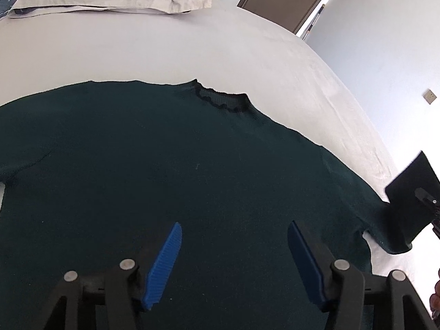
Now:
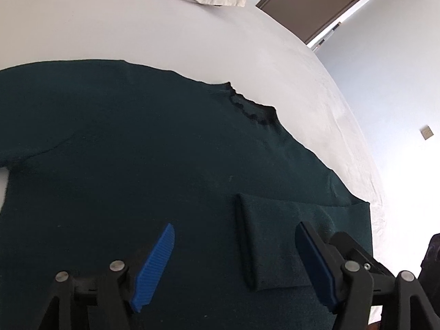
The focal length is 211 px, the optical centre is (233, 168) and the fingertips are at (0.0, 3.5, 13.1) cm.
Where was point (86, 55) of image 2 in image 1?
[60, 83]
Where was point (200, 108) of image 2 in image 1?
[164, 107]
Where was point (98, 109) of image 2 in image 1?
[69, 125]
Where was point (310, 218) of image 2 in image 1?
[303, 199]
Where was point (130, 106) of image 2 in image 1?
[97, 117]
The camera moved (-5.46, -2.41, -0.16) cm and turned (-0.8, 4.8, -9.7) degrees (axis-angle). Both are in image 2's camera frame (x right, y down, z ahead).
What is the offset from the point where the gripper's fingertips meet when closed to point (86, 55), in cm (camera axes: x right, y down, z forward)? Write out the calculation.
Match in image 1: (60, 83)
Lens distortion: too large to triangulate
Depth by eye: about 18.5 cm
Right of the camera: about -18.1 cm
Down from the camera: about -13.9 cm
Offset = (right, down, depth) - fingertips = (-18.1, -13.9, 18.5) - (0.0, 3.5, 13.1) = (-18.1, -17.4, 5.4) cm
Would closing now pinch that exact spot? no
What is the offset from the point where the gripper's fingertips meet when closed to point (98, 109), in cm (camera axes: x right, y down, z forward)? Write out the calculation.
Match in image 1: (69, 125)
Lens distortion: too large to triangulate
Depth by eye: about 16.0 cm
Right of the camera: about -12.5 cm
Down from the camera: about -5.4 cm
Offset = (right, down, depth) - fingertips = (-12.5, -5.4, 16.0) - (0.0, 3.5, 13.1) = (-12.5, -8.9, 2.9) cm
Would closing now pinch that exact spot? no
